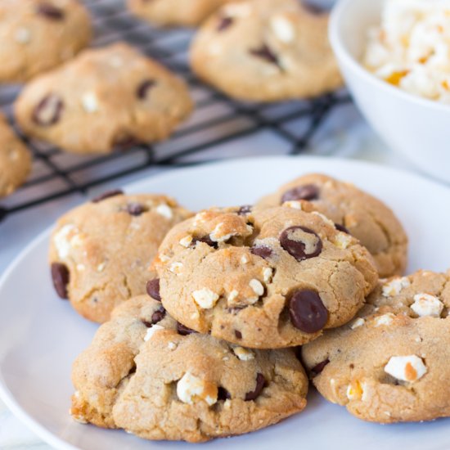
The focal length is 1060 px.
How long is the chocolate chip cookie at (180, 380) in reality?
Around 6.7 centimetres

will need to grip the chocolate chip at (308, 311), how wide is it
Around 1.0 centimetres

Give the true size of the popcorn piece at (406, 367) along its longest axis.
Around 1.2 centimetres

